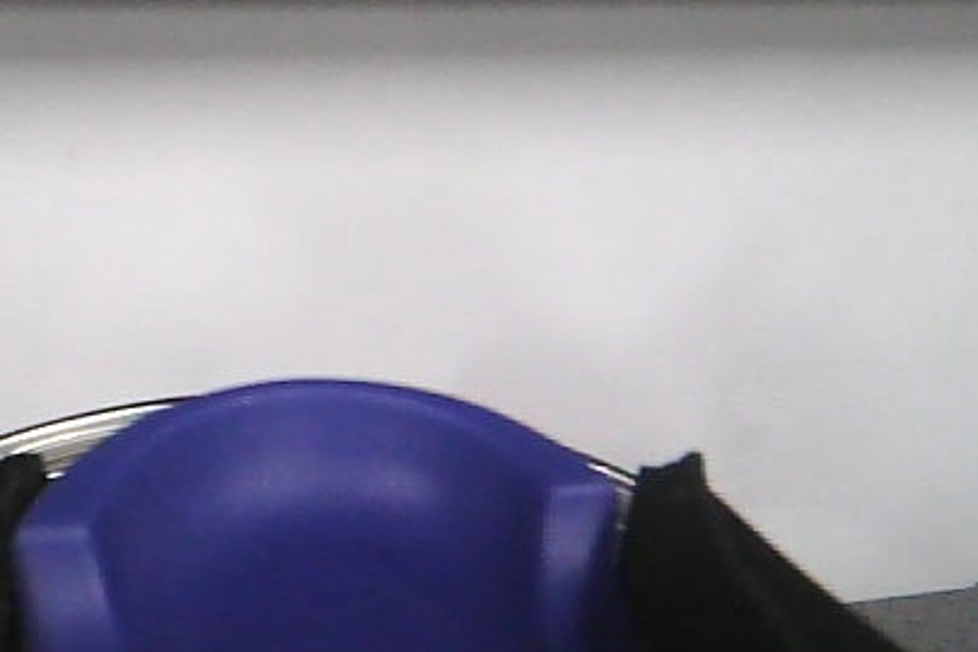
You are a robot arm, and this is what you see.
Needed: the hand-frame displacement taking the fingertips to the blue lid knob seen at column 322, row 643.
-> Left 0 centimeters, then down 0 centimeters, then back 1 centimeter
